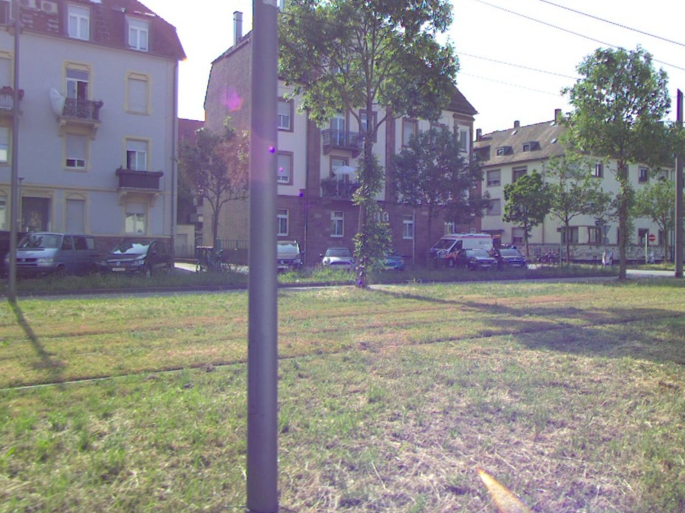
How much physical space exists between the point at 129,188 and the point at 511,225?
4309 cm

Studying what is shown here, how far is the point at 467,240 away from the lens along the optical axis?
143 feet

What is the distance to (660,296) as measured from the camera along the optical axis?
48.6ft

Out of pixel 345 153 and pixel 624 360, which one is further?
pixel 345 153

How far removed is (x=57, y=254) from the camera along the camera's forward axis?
69.7 feet

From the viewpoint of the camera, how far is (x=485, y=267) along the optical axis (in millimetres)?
32851

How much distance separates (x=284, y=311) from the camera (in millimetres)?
10847

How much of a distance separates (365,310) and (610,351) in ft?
15.8

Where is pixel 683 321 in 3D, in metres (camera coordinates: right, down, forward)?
(5.78, 1.05, 10.17)

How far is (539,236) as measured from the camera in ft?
199

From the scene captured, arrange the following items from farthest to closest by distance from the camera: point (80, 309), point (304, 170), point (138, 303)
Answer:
point (304, 170) > point (138, 303) > point (80, 309)

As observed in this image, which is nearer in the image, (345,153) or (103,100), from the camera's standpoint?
(103,100)

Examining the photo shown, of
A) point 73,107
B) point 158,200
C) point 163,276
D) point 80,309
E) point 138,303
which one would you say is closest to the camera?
point 80,309

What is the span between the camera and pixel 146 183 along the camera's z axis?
3299 cm

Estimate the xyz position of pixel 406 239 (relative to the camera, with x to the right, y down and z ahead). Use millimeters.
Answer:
(4814, -1299, 44834)

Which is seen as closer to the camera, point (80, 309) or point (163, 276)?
point (80, 309)

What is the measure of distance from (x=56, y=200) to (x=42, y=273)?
509 inches

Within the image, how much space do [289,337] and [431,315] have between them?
10.9 ft

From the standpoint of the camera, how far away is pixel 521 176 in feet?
183

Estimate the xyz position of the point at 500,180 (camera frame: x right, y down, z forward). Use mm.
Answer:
(17295, -8013, 64693)

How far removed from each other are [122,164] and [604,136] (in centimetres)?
2488

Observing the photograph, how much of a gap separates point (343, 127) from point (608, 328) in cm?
3358

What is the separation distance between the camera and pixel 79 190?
31.9 metres
